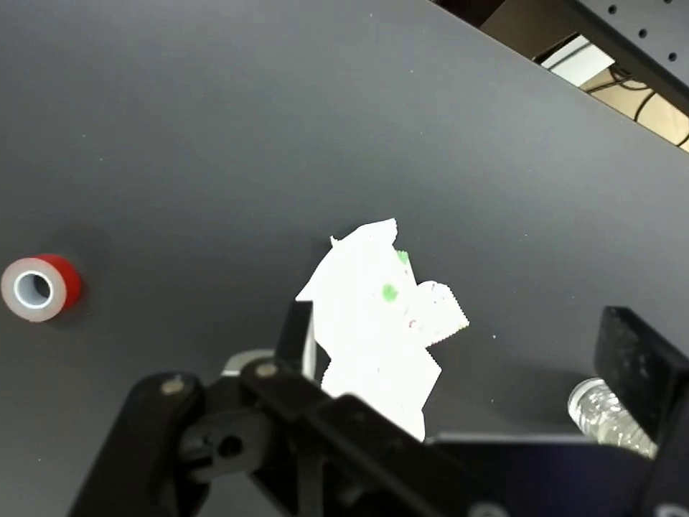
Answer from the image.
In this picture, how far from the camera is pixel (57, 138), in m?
Looks like 0.429 meters.
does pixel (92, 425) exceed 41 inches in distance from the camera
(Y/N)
N.
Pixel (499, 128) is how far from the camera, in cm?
Maybe 42.2 centimeters.
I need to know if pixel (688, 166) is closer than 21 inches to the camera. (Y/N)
Y.
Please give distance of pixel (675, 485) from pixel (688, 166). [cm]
It's about 43.7 centimeters.
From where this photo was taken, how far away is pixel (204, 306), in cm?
Its depth is about 45.4 centimeters.
